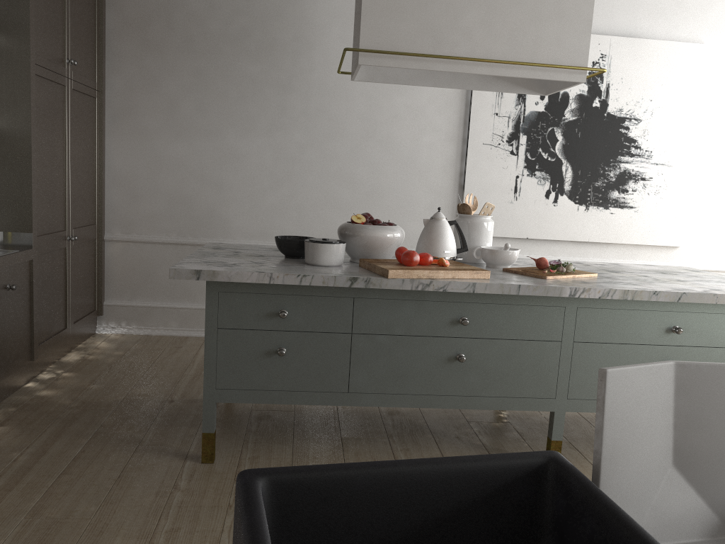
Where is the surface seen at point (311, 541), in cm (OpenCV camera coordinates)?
(-8, 42, 98)

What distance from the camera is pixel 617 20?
4023mm

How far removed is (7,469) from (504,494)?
6.01 feet

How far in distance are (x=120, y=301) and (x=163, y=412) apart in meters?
1.50

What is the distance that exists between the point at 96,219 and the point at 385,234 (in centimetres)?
222

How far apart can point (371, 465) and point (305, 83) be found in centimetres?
328

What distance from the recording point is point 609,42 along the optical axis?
400 cm

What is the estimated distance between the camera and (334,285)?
83.7 inches

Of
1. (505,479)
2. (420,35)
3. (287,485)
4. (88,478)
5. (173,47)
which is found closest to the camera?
(287,485)

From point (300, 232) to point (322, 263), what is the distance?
1744mm

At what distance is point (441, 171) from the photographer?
4061mm

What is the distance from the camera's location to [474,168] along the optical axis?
13.3ft

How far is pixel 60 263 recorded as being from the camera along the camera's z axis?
10.9 ft

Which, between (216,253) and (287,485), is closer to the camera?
(287,485)

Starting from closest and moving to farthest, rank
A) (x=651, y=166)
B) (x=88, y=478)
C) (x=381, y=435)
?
(x=88, y=478)
(x=381, y=435)
(x=651, y=166)

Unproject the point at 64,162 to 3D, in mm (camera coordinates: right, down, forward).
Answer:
(-1566, -575, 3302)

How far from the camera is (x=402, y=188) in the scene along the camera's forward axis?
4.05 m

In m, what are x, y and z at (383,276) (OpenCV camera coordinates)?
(0.07, 0.02, 2.17)

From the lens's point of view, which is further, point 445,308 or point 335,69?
point 335,69

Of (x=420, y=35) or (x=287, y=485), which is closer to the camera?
(x=287, y=485)

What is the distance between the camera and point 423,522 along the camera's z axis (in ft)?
3.37

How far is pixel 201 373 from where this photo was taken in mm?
3291

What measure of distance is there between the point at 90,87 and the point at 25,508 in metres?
2.53
